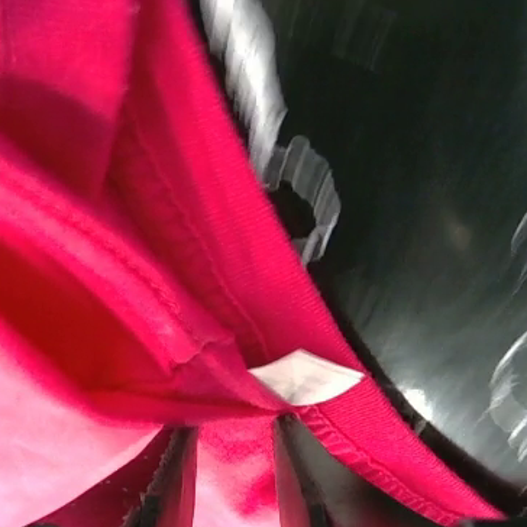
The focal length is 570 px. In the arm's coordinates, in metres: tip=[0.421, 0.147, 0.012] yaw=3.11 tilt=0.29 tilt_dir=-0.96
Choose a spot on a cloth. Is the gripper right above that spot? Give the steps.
Cloth: pixel (38, 267)
Spot straight below the gripper: (232, 423)
Gap right in the image ≈ -0.043 m
Gap up in the image ≈ 0.044 m
Image right, in the arm's axes = (cos(yaw), sin(yaw)) = (cos(3.11), sin(3.11)) = (-1.000, 0.032)
Image up, in the arm's axes = (-sin(yaw), cos(yaw)) = (-0.032, -1.000)
Move = gap right * image right + gap up * image up = -0.043 * (-1.000, 0.032) + 0.044 * (-0.032, -1.000) = (0.042, -0.045) m
Target = tip + move = (0.421, 0.147) + (0.042, -0.045) = (0.463, 0.102) m
Length of the move = sqrt(0.042^2 + (-0.045)^2) = 0.062 m
Lined up (within 0.02 m)? 0.062 >= 0.02, so no
